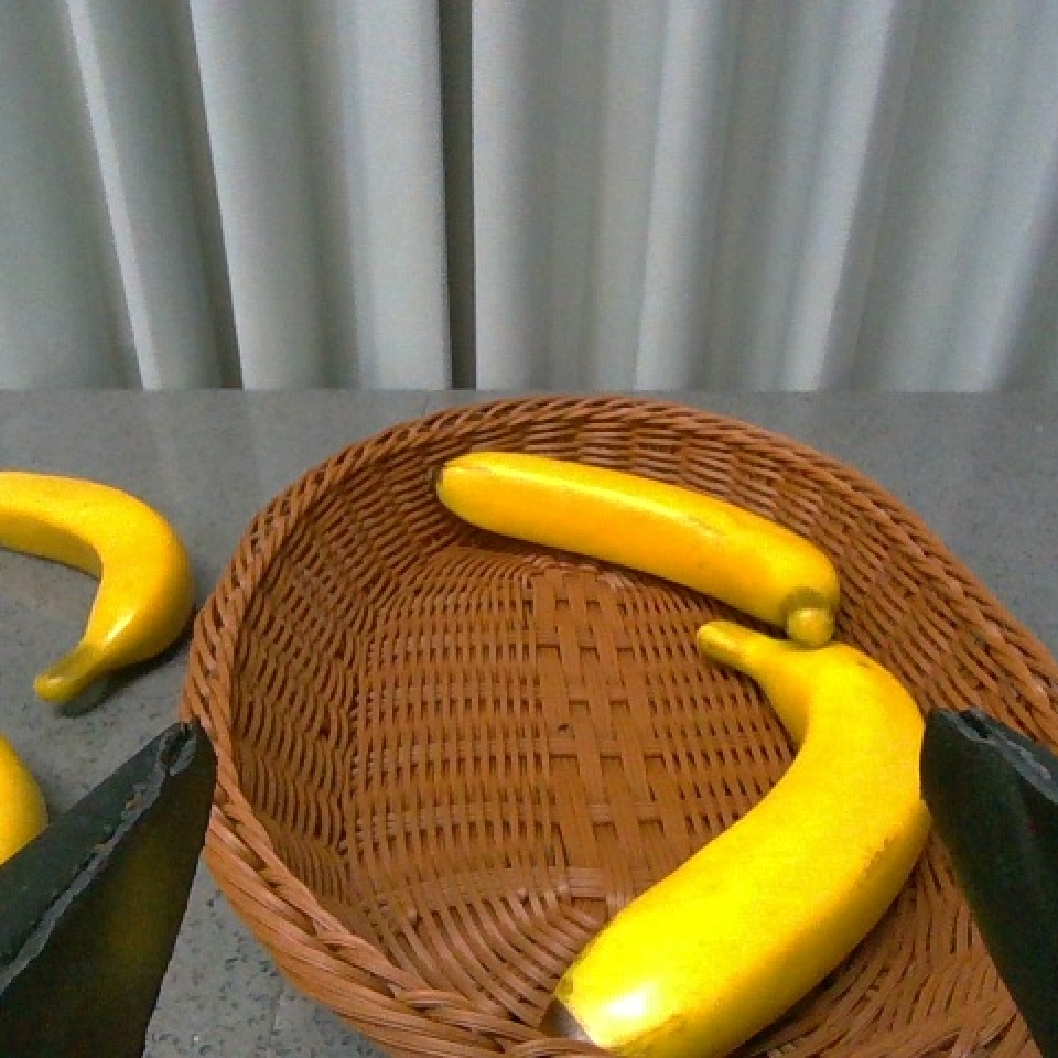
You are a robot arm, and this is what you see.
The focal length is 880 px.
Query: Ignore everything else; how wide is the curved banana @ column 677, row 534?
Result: Around 0.040 meters across.
